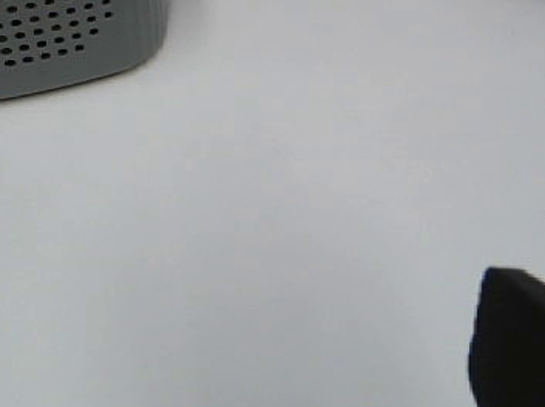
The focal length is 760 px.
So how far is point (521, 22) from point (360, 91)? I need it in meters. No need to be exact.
~0.13 meters

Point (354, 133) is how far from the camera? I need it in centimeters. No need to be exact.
It's 46 centimeters away.

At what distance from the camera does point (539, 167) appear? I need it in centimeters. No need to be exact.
45 centimeters from the camera.

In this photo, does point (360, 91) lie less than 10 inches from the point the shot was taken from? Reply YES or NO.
NO

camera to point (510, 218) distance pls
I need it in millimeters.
Approximately 428 millimeters.

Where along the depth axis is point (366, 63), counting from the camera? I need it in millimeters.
It's about 487 millimeters away.

